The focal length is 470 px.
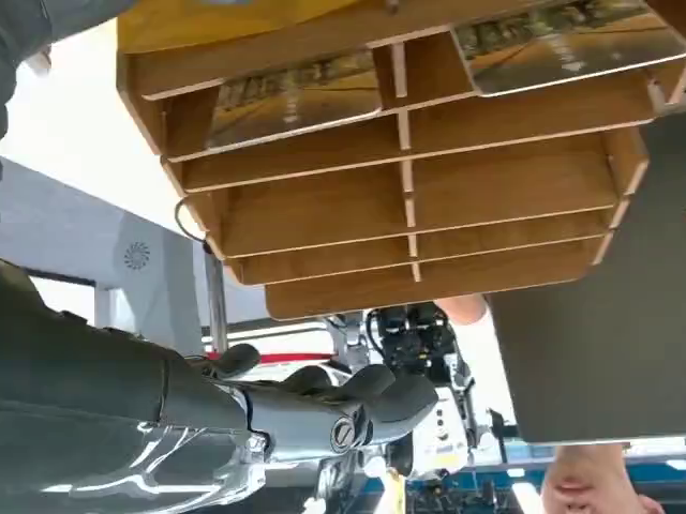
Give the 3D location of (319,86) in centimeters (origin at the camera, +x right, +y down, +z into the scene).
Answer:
(-0.8, -5.4, 14.7)

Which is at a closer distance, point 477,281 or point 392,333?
point 477,281

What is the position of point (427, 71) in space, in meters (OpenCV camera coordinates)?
(0.031, -0.070, 0.178)

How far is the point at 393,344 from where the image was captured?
2.159 meters

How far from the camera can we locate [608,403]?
27.2cm

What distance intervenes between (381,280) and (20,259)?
3.535 meters

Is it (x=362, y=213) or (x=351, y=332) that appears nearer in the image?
(x=362, y=213)

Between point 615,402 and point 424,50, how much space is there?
0.223 metres

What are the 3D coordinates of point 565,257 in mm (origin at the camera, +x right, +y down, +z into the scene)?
(124, 0, 267)

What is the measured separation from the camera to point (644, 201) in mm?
330

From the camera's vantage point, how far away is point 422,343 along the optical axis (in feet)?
7.173

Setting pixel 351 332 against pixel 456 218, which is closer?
pixel 456 218

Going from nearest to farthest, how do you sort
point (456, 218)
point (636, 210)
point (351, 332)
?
point (456, 218) < point (636, 210) < point (351, 332)

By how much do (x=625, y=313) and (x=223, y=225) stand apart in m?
0.248

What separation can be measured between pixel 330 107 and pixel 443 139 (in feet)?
0.235

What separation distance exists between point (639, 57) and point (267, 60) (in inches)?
4.36

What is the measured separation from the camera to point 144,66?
0.168 m

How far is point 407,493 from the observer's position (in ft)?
6.840

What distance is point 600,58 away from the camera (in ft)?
0.426

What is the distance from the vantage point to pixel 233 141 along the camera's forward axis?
0.450 feet

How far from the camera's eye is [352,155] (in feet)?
0.644

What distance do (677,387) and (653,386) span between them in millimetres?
12

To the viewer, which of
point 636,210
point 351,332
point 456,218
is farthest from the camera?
point 351,332
